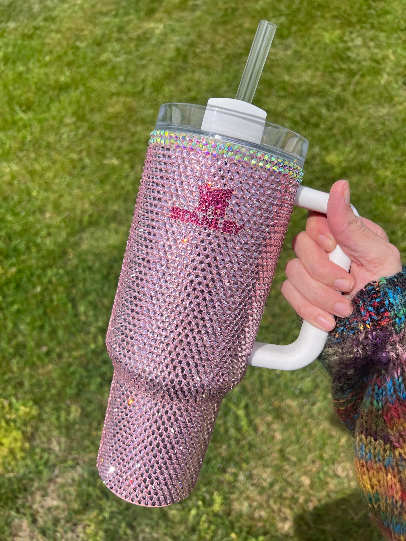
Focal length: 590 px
**Which is of larger size, the clear plastic lid @ 267,142 or the white plastic handle @ 308,332?**
the white plastic handle

**20 cm wide hole, the rhinestone tumbler @ 192,291 pass or not**
Yes.

**Compare the depth of the clear plastic lid @ 267,142 and the white plastic handle @ 308,332; which is closer to the camera?**
the clear plastic lid

**In the real world, how wide is the white plastic handle @ 308,332?**
Maybe 5.0 cm.

**From this photo, how wide is the clear straw @ 256,60?**
1.1 cm wide.

**what's the real distance the clear plastic lid @ 267,142 to the clear straw @ 256,60**
7.1 cm

**What would the rhinestone tumbler @ 192,291 measure tip to tip?**
I'd put the rhinestone tumbler @ 192,291 at 24.9 cm.

